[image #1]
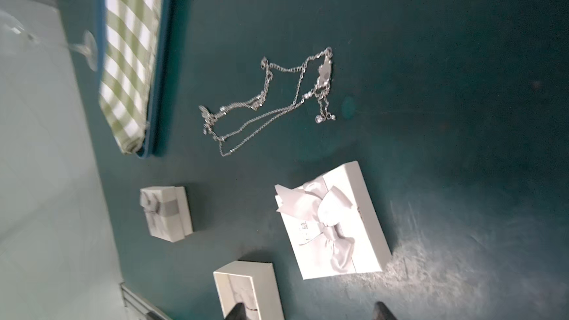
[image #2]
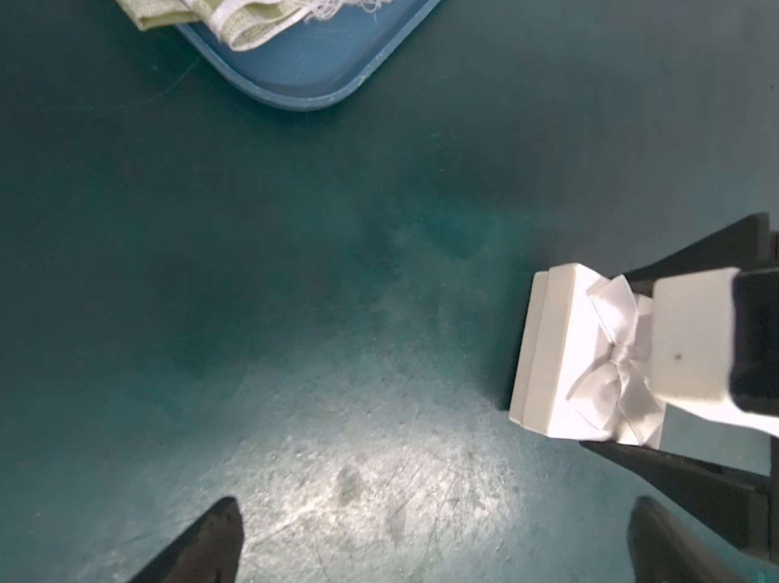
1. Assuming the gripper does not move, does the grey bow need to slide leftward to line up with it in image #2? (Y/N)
Y
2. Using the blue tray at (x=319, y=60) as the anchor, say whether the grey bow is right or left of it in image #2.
right
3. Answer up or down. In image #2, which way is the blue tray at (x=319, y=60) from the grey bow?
up
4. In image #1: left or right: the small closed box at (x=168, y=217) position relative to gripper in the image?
left
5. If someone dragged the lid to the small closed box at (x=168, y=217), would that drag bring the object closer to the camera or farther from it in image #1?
farther
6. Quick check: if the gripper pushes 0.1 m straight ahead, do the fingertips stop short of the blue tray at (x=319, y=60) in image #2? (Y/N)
Y
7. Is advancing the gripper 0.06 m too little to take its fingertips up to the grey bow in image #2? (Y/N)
Y
